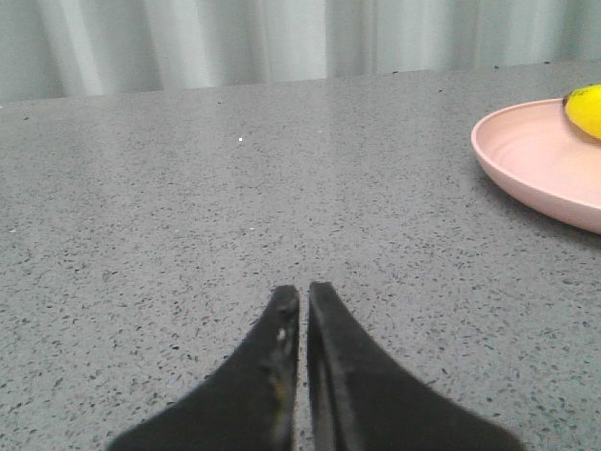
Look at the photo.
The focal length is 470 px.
In this image, which is closer: pixel (200, 160) or pixel (47, 392)?
Answer: Pixel (47, 392), by the look of it.
How much extra distance from the camera does pixel (268, 165) have compared with pixel (158, 371), in mm? Roughly is fine.
Answer: It's 177mm farther away.
How far is pixel (220, 370) located from pixel (47, 392), in mm? Roughly is fine.
Answer: Approximately 150mm.
